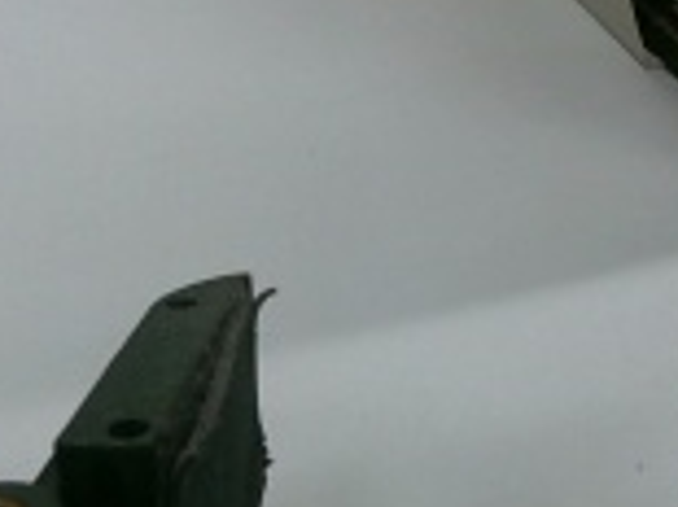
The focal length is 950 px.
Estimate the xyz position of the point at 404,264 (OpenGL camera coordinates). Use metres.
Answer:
(0.014, -0.002, -0.199)

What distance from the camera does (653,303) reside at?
0.187 metres

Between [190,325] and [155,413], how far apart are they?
0.058 ft

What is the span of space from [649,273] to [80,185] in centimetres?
13.1

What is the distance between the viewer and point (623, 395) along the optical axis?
0.551 feet

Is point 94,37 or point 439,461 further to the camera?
point 94,37

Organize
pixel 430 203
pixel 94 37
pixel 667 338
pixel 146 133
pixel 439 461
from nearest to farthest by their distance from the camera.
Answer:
1. pixel 439 461
2. pixel 667 338
3. pixel 430 203
4. pixel 146 133
5. pixel 94 37

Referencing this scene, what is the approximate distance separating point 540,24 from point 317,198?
115mm

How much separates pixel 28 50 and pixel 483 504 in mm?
203

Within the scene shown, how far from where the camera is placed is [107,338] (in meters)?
0.185

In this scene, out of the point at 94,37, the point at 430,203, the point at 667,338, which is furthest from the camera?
the point at 94,37

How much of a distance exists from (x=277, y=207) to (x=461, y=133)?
55mm

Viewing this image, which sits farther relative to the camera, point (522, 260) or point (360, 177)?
point (360, 177)

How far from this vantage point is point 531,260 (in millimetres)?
199

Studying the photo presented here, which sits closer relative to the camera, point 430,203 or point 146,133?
point 430,203

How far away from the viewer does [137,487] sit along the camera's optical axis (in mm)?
71

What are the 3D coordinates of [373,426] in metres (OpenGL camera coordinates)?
(0.006, -0.030, -0.165)

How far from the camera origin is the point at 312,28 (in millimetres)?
292

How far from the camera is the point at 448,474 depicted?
156 mm

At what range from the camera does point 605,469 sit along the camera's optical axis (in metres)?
0.155

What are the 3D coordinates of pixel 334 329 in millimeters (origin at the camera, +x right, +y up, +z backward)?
(-1, -15, -184)

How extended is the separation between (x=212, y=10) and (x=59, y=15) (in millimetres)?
47

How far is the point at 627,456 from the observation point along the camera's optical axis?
0.157 meters
